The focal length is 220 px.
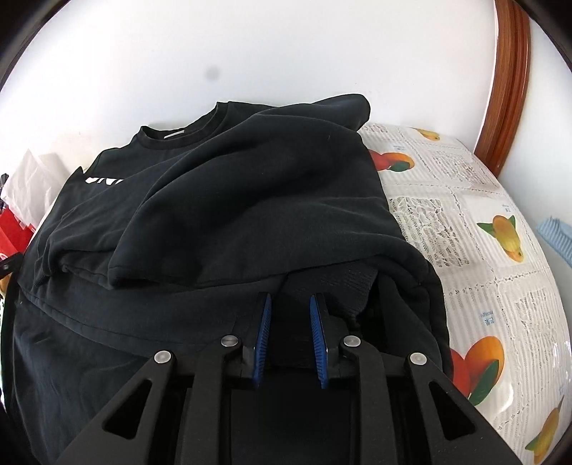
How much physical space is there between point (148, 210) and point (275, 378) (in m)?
0.128

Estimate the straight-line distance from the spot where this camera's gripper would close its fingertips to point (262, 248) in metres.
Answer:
0.038

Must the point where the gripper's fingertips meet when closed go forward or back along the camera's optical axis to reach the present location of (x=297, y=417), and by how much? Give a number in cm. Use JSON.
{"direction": "back", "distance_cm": 4.4}

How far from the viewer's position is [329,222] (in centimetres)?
13.3

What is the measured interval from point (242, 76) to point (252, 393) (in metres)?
0.378

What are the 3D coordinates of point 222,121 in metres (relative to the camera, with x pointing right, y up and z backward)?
(-0.098, 0.179, -0.277)

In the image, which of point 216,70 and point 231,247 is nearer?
point 231,247

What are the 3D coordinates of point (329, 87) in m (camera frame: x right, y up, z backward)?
(0.062, 0.244, -0.278)

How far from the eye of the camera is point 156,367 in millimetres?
60

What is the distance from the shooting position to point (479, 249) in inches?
5.92

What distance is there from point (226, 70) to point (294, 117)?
221 mm

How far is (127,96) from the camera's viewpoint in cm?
24.9

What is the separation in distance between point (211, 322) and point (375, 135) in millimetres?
318

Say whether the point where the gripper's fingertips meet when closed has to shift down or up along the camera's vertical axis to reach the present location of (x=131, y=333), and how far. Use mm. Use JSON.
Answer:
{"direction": "down", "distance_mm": 23}

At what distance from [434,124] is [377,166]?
0.229 meters

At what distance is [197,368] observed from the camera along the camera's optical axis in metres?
0.062

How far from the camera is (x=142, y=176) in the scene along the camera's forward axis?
20.0 cm

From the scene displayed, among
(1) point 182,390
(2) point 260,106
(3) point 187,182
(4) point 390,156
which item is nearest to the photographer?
(1) point 182,390

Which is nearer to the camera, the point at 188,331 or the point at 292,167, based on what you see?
the point at 188,331

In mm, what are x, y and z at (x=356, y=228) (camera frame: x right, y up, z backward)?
(41, 10, -130)

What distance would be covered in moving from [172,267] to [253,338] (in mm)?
82

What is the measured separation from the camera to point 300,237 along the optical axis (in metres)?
0.129

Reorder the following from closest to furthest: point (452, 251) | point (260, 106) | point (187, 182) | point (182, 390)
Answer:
point (182, 390) → point (187, 182) → point (452, 251) → point (260, 106)

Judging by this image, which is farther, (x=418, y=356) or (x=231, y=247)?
(x=231, y=247)

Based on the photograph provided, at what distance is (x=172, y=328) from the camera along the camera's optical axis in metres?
0.114

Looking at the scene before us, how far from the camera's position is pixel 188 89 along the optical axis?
0.880 feet

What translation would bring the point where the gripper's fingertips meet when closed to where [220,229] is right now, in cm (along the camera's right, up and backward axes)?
(-4.7, 4.6, -1.5)
